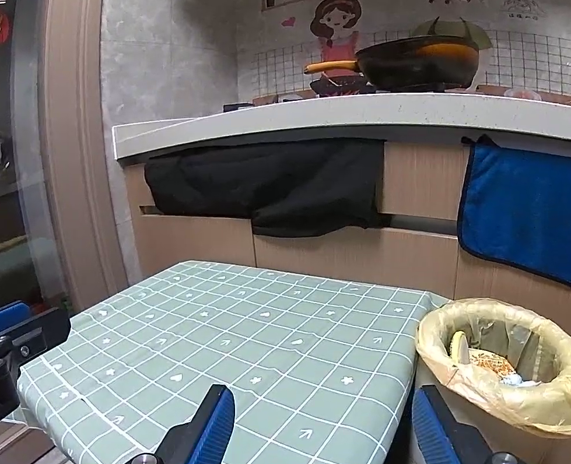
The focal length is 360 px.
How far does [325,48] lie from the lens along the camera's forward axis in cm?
117.5

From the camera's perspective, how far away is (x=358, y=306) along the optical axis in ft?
1.857

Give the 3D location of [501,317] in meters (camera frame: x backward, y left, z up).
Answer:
(-0.465, -0.330, -0.121)

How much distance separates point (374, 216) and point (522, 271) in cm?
27.4

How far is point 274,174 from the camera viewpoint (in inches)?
27.75

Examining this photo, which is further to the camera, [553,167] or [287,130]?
[287,130]

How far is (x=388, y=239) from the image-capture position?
62.6cm

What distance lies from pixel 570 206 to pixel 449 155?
0.213 m

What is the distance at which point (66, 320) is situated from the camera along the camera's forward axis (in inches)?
6.32

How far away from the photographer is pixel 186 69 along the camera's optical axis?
3.904 ft

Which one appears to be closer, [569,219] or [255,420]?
[255,420]

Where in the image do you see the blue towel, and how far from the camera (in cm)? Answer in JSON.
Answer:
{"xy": [564, 230], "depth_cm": 43.7}

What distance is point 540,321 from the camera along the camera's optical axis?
0.423 meters

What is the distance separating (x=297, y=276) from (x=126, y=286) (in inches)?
25.31

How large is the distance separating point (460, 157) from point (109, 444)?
0.621m

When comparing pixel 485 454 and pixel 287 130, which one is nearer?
pixel 485 454

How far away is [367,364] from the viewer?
412 mm

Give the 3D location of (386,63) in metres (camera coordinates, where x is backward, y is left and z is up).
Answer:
(-0.742, -0.218, 0.397)

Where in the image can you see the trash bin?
(505, 370)
